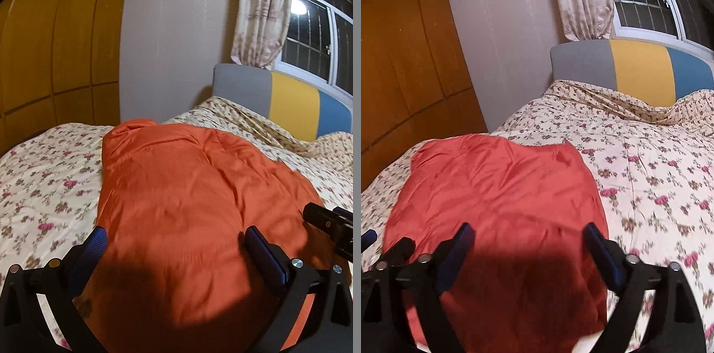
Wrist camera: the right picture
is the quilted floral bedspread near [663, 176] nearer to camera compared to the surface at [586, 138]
Yes
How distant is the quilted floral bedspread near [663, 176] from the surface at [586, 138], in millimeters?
199
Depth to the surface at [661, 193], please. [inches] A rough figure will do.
9
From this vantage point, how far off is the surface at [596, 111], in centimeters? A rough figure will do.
85
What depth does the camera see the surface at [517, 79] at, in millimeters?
1297
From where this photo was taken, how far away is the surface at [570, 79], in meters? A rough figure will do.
0.86
